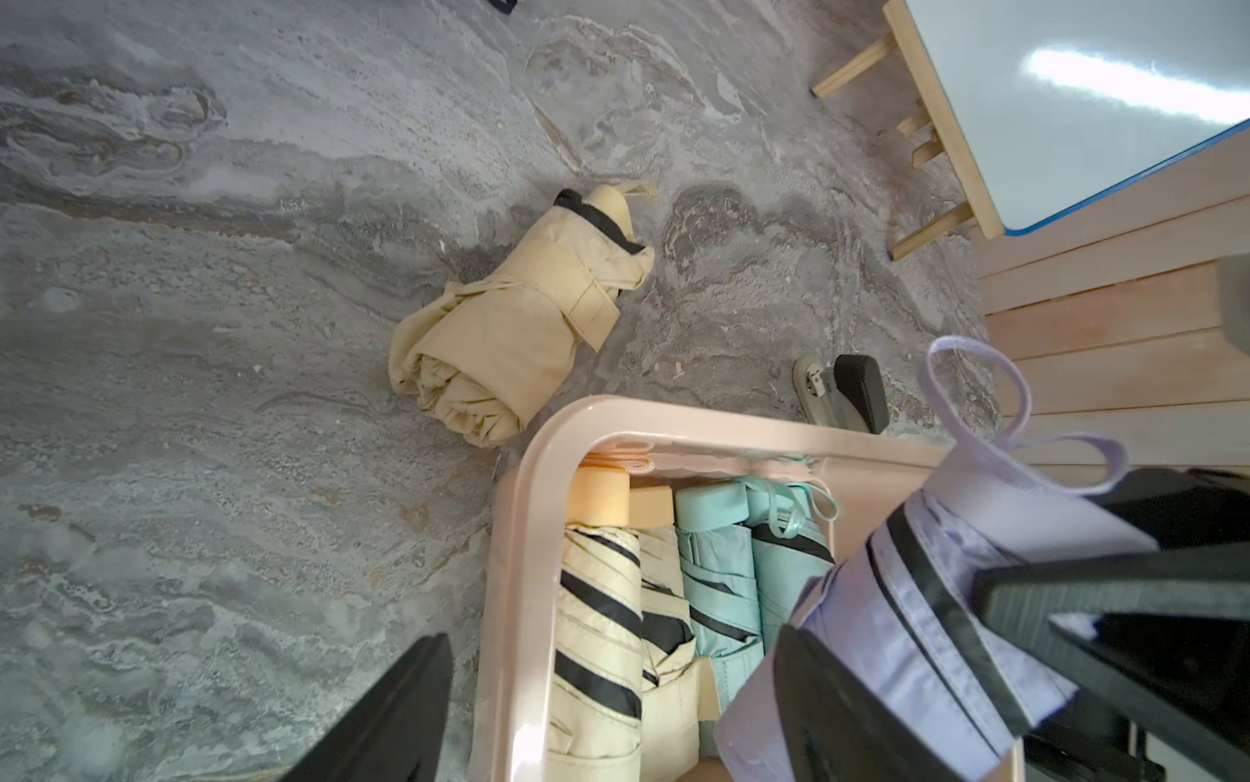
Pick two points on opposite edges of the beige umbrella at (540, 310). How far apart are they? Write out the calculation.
Real size ≈ 14.8 cm
Endpoints: (421, 407), (634, 236)
Size in pixels = √((634 - 421)² + (407 - 236)²) = 273 px
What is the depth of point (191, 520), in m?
0.196
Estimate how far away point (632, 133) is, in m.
0.331
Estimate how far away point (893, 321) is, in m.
0.471
